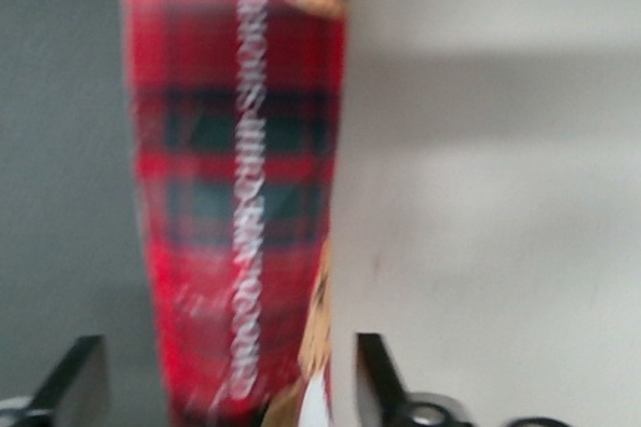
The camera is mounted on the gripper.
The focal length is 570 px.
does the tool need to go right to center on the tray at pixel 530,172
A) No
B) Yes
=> B
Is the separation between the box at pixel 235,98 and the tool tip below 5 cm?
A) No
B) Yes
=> A
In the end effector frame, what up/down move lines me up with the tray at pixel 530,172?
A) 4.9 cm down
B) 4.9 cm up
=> B
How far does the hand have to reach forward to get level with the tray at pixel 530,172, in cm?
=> 1.1 cm
